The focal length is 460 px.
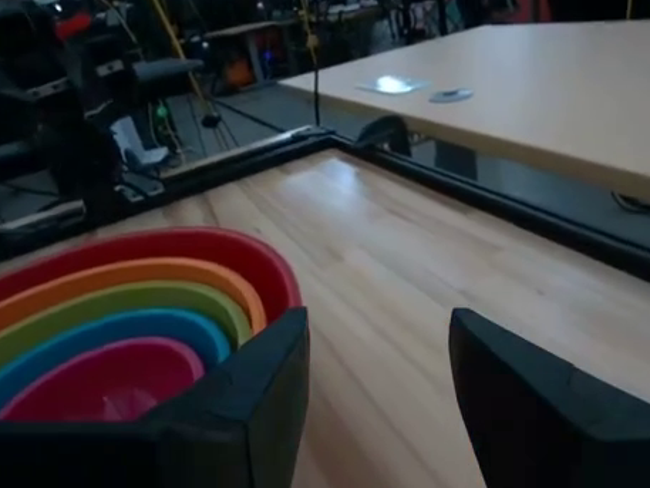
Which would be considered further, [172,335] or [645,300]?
[645,300]

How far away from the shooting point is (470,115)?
0.67 meters

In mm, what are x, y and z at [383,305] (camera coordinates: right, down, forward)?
(48, 50, 374)

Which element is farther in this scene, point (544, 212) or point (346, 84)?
point (346, 84)

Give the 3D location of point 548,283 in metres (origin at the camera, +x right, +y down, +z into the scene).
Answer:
(0.175, 0.031, 0.356)

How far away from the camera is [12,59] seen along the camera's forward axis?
0.47 m

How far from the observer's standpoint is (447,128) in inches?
25.88

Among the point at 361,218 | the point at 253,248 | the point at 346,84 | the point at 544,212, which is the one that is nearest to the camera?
the point at 253,248

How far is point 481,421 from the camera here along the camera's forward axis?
8.6cm

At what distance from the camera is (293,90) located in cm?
123.7

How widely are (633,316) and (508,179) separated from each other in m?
0.23

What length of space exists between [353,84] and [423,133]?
1.404 feet

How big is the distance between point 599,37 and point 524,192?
77.6 cm

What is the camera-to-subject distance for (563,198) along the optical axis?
0.47 m

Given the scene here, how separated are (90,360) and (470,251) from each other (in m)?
0.31

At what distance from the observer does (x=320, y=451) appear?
0.27 meters

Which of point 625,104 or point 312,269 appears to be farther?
point 625,104

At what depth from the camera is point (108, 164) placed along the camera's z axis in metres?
0.66

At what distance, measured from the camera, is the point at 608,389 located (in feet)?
0.22

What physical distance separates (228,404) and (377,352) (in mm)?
277

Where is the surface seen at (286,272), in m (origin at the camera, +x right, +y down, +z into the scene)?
(-0.019, 0.015, 0.237)

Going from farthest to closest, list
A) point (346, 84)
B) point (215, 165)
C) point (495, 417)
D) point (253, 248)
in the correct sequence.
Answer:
point (346, 84), point (215, 165), point (253, 248), point (495, 417)

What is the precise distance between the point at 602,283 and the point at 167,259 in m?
0.32
